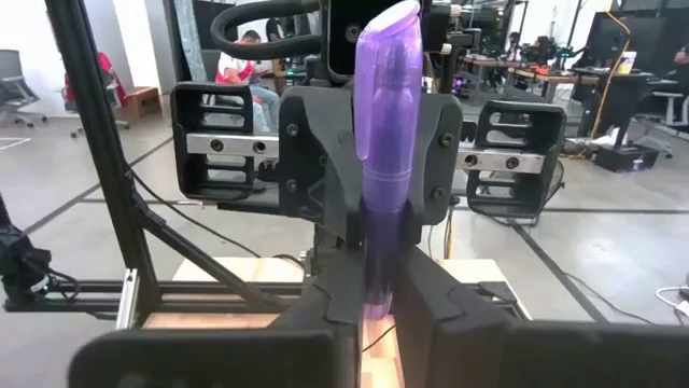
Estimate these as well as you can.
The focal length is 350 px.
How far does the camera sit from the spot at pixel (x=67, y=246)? 2.322 meters
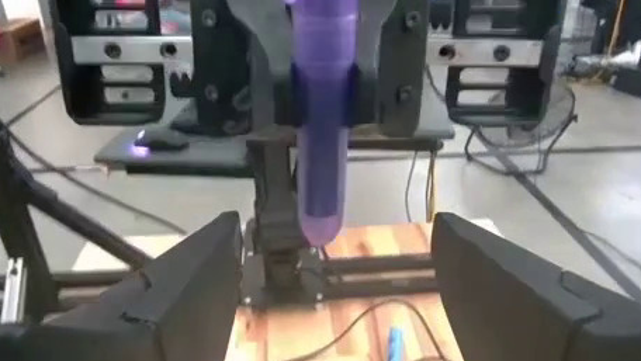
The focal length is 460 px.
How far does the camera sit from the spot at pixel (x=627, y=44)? 4.324 meters
